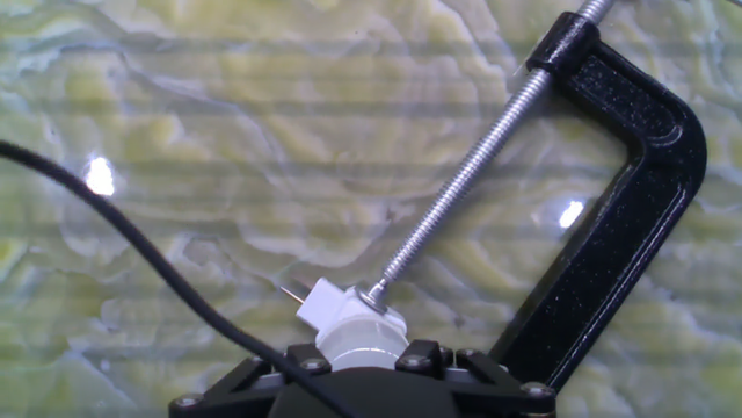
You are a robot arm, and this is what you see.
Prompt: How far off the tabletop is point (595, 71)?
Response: 0.7 in.

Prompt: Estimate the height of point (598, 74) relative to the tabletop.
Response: 0.7 in.

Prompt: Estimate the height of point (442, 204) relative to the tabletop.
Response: 0.8 in.

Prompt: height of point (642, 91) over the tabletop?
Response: 0.6 in.

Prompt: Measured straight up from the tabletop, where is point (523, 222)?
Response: 0.0 in.

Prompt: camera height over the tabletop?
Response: 13.5 in.

